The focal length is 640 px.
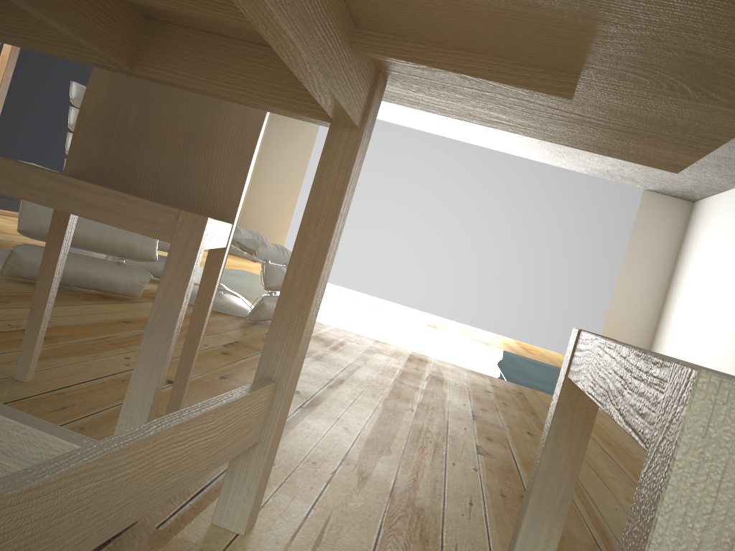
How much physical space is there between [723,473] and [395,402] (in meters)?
1.99

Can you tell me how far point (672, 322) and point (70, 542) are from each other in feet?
27.9

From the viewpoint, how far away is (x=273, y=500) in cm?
110

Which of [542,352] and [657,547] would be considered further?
[542,352]

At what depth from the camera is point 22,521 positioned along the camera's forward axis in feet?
1.41

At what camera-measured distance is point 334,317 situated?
4493mm

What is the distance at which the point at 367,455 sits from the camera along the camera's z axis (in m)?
1.51

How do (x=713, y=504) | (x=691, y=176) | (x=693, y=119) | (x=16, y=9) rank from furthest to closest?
1. (x=691, y=176)
2. (x=16, y=9)
3. (x=693, y=119)
4. (x=713, y=504)

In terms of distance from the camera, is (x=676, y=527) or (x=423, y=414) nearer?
(x=676, y=527)

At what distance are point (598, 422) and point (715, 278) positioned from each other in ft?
15.6

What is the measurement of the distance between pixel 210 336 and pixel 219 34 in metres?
1.61

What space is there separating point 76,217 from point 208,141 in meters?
0.32

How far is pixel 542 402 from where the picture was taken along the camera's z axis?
3346mm

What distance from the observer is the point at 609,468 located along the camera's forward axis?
7.19 feet

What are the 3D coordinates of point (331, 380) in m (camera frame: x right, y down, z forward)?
(-0.13, 0.44, 2.27)

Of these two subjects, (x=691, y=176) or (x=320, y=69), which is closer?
(x=320, y=69)

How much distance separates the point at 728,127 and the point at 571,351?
0.35 meters

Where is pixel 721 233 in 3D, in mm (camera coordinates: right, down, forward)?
(4034, -261, 7246)

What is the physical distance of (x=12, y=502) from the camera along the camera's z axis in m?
0.41

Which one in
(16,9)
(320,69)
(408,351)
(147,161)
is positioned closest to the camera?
(320,69)

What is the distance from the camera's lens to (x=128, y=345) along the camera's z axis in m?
1.90

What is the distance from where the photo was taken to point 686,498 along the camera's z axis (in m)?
0.29

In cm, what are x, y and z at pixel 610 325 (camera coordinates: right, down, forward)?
(327, 93, 855)
